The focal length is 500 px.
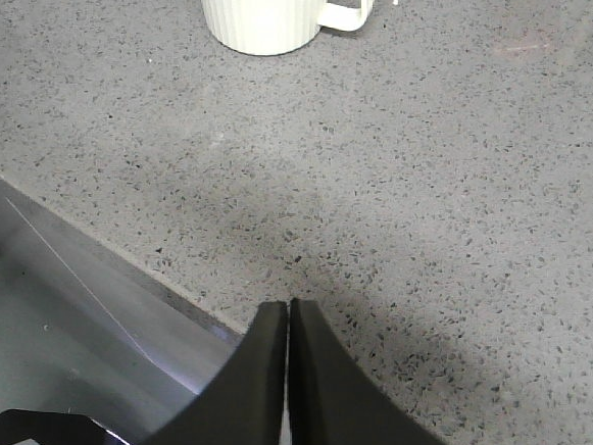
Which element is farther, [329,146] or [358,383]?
[329,146]

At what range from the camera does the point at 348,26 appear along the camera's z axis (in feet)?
0.990

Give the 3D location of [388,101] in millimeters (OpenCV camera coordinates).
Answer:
(53, -69, 289)

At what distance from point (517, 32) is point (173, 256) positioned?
253mm

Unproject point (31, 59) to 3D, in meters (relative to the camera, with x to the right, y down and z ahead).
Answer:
(-0.159, -0.097, 0.299)

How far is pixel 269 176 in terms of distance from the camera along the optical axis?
26.1 centimetres

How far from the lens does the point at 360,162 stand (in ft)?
0.874

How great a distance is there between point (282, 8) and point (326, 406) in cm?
25.3

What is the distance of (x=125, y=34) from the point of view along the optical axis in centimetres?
31.2

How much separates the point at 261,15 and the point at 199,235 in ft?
0.426

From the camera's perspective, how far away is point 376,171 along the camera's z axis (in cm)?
26.3

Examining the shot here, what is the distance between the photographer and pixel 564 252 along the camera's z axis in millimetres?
240

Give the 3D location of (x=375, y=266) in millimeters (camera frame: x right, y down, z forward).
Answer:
(37, 21, 235)

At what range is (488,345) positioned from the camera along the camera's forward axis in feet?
0.713

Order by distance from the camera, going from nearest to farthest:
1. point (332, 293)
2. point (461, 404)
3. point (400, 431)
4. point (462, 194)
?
point (400, 431) < point (461, 404) < point (332, 293) < point (462, 194)

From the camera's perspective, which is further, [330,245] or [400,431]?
[330,245]

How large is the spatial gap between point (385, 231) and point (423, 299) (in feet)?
0.123

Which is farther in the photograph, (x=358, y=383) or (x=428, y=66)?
(x=428, y=66)

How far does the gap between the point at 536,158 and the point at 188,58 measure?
0.674ft

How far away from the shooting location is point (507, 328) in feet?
0.726

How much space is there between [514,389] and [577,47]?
8.66 inches

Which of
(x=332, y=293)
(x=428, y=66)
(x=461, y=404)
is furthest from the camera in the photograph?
(x=428, y=66)

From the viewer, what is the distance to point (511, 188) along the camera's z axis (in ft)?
0.849
